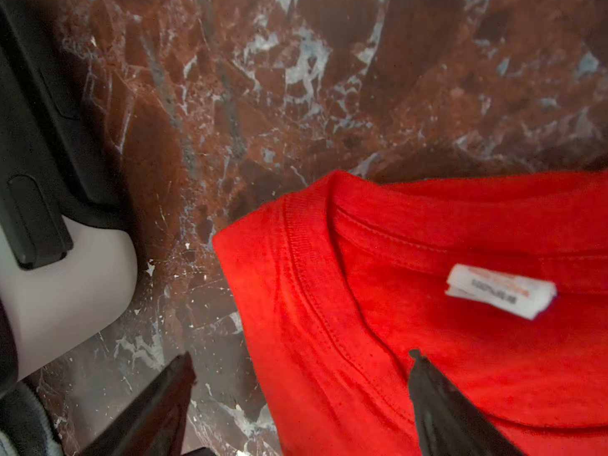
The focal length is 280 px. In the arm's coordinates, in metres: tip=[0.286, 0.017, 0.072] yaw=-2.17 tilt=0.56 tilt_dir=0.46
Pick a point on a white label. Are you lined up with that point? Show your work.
White label: pixel (501, 290)
Going straight down, the gripper lands at: (338, 305)
Error right in the picture: about 0.060 m
Error up in the picture: about 0.022 m
Picture right, in the arm's axes = (cos(yaw), sin(yaw)) = (cos(-2.17), sin(-2.17)) = (-0.564, -0.826)
Picture up, in the arm's axes = (-sin(yaw), cos(yaw)) = (0.826, -0.564)
Move = error right * picture right + error up * picture up = 0.060 * (-0.564, -0.826) + 0.022 * (0.826, -0.564) = (-0.016, -0.062) m
Target = tip + move = (0.286, 0.017) + (-0.016, -0.062) = (0.270, -0.045) m
Distance to move = sqrt((-0.016)^2 + (-0.062)^2) = 0.064 m
Lined up (within 0.02 m)? 0.064 >= 0.02, so no
